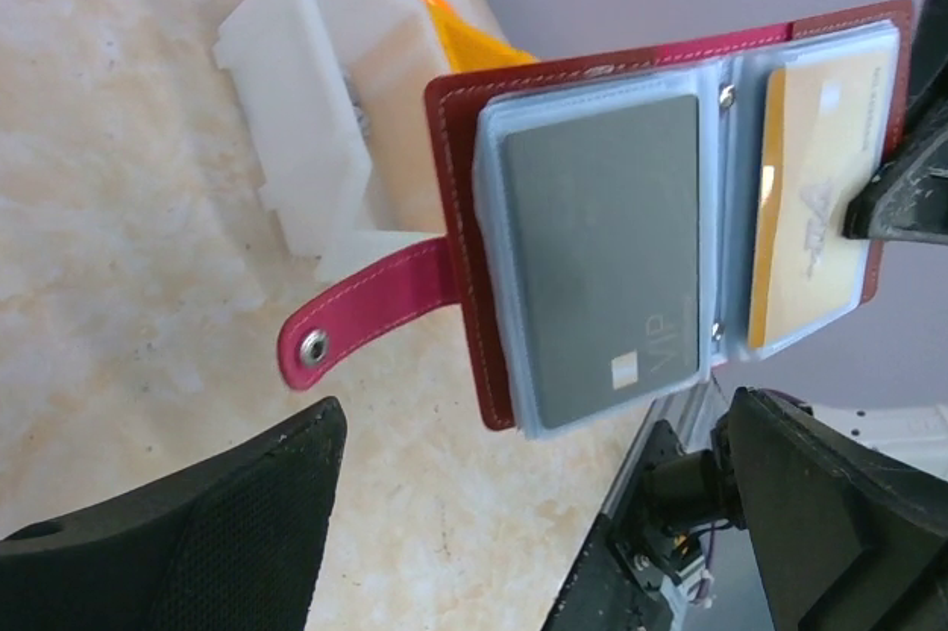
**Question:** Tell me: which way should the gripper move sideways to line up with the red card holder at column 434, row 276, left or right?
**Answer:** left

**Question:** Should the gripper move right or left so that it ends up closer to the tan-yellow card at column 827, row 94?
**Answer:** right

**Question:** Which direction, right or left, gets the grey card at column 599, row 170 over to the tan-yellow card at column 827, row 94?
**Answer:** right

**Question:** With respect to the picture, does the tan-yellow card at column 827, row 94 head down or up to reach the red card holder at column 434, row 276?
**Answer:** down

**Question:** What vertical direction in the picture is the red card holder at column 434, row 276 from the grey card at column 599, row 170, up or down?
**Answer:** down

**Question:** Will moving the gripper forward by 5 cm undershoot the tan-yellow card at column 827, row 94 at the fingertips? Write 1 for yes and 0 for no.
**Answer:** 1

